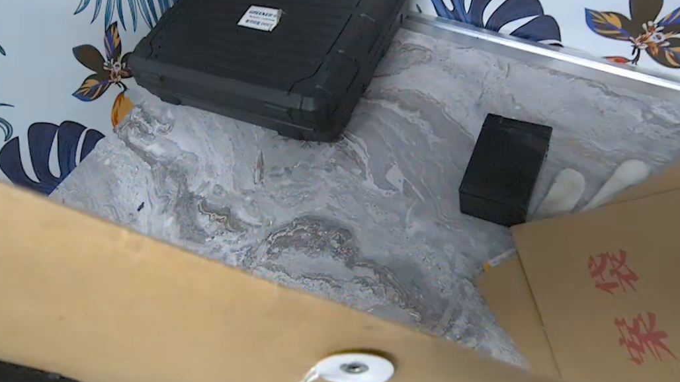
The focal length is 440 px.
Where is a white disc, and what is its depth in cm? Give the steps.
Location: (364, 371)
Opposite edges: (315, 370), (393, 370)
Size in pixels = 393 - 315 = 78 px
Physical size ~ 2.6 cm
Distance = focal length * physical size / size in pixels = 440 * 2.6 / 78 = 14.7 cm
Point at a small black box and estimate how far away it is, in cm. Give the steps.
Location: (497, 186)
Opposite edges: (487, 220), (518, 120)
Size in pixels = sqrt((518 - 487)**2 + (220 - 120)**2) = 105 px
Physical size ~ 10.9 cm
Distance = focal length * physical size / size in pixels = 440 * 10.9 / 105 = 45.7 cm
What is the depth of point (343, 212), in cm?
53.9
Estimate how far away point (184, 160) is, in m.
0.650
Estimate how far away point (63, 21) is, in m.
0.670
